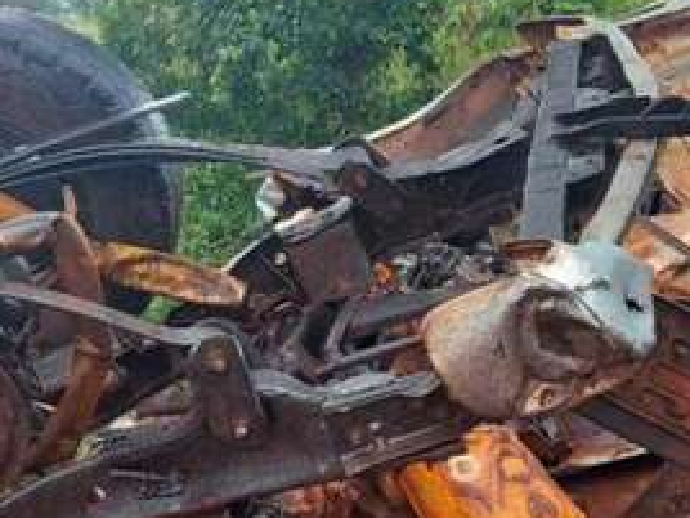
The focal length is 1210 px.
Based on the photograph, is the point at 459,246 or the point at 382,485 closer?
the point at 459,246

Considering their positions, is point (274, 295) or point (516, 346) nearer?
point (516, 346)

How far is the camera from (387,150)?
4863mm

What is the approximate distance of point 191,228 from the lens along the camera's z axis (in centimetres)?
936

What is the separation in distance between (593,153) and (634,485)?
2.64m

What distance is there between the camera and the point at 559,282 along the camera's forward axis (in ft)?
7.36

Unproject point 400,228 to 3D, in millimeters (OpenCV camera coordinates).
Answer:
(147, -82, 3331)

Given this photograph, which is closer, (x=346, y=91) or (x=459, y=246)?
(x=459, y=246)

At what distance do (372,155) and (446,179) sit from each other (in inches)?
8.7

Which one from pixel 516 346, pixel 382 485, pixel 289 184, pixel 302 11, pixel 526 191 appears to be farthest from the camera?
pixel 302 11

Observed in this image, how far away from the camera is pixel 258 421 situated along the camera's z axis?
243 cm

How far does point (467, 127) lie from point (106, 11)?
21.6 ft

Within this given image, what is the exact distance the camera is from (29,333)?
2739mm

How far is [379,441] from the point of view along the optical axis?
2.41m

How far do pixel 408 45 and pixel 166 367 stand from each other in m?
8.08

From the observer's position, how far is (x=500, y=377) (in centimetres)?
227

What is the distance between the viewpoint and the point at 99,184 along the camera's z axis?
3.31 meters

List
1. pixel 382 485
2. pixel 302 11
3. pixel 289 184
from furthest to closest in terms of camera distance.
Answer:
pixel 302 11, pixel 382 485, pixel 289 184

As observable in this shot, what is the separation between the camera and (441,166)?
3351 millimetres

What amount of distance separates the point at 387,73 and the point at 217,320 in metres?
7.97

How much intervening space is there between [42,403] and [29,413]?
0.28m

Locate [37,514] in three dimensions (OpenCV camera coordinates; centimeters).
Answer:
(-63, 52, 240)

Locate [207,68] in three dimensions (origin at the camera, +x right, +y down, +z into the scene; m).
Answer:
(-1.18, -1.63, 10.41)
